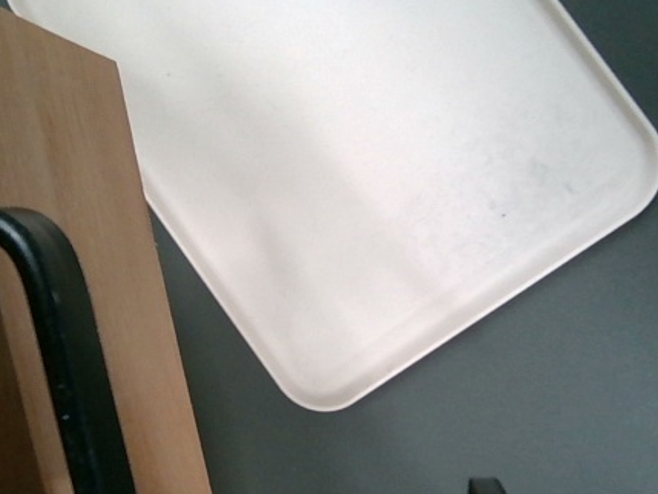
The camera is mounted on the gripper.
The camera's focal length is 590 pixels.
Is the surface at <149, 114> located more distant from the camera compared to the surface at <126, 391>? Yes or no?
Yes.
Is the surface at <580, 180> farther from the camera than the surface at <189, 207>, or is it the other way around?
The surface at <189, 207> sits farther back.
How do the surface at <137, 312> and the surface at <433, 65> compare, which is closer to the camera?
The surface at <137, 312>, it seems.
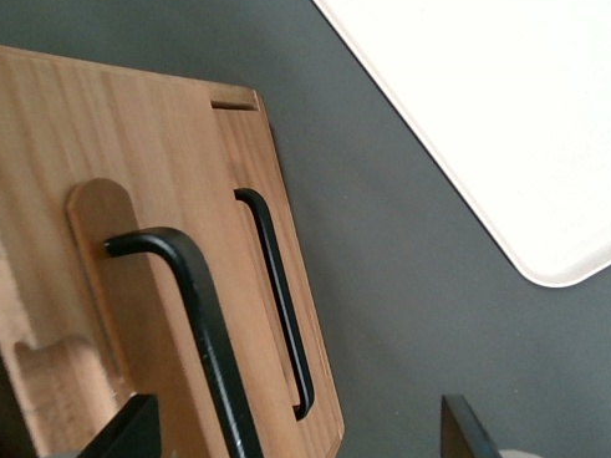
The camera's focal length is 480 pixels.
Is the surface at <86, 158> located more distant from the camera compared to the surface at <187, 324>? Yes or no?
No.
Is the surface at <229, 362> farther from the camera than the surface at <278, 163>, or is it the other way around?
The surface at <278, 163> sits farther back.
